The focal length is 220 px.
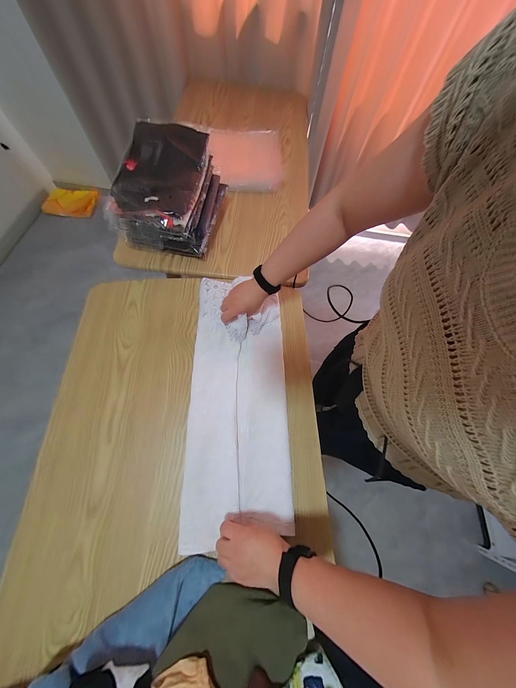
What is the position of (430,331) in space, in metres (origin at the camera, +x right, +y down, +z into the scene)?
(0.154, -0.011, 0.196)

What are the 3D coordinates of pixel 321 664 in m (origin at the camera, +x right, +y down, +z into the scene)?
(0.098, 0.494, 0.338)

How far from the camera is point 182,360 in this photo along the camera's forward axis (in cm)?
55.3

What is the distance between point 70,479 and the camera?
434 millimetres

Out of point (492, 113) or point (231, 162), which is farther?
point (231, 162)

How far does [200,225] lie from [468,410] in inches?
25.36

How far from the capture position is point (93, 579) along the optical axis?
1.288 feet

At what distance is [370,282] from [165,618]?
1853mm

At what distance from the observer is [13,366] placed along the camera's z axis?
113.7 centimetres

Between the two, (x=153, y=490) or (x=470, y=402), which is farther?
(x=153, y=490)

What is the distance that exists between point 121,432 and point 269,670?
45.2 cm

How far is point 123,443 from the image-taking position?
0.47m

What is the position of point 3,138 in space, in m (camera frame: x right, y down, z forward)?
(-1.536, -1.237, 1.320)

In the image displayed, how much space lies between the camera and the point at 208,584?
1.282ft

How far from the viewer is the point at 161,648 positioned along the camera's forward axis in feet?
1.09

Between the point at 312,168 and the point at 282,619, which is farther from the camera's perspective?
the point at 312,168

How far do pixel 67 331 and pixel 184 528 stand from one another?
4.308 ft

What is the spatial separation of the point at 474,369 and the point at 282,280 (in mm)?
341

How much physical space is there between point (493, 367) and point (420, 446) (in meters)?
0.10

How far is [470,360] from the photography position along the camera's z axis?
0.542ft

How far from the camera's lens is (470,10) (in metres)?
0.85

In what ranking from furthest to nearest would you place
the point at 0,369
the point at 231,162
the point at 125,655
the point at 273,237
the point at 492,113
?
1. the point at 0,369
2. the point at 231,162
3. the point at 273,237
4. the point at 125,655
5. the point at 492,113

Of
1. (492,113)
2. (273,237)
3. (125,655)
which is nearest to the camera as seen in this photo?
(492,113)
